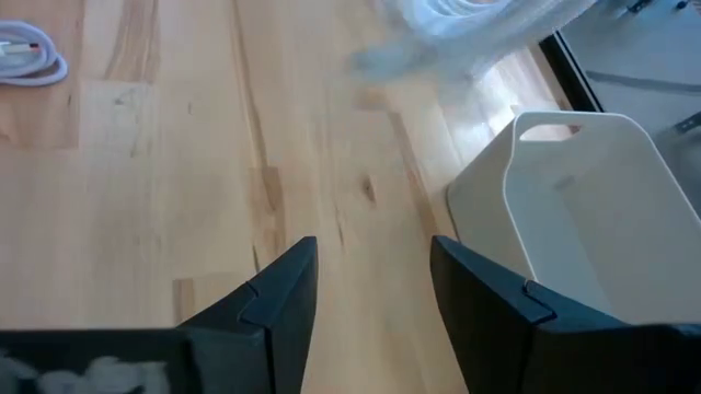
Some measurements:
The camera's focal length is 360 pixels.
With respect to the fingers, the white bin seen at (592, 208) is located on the right.
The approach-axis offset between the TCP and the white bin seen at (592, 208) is 17.6 centimetres.
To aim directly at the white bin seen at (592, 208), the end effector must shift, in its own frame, down.
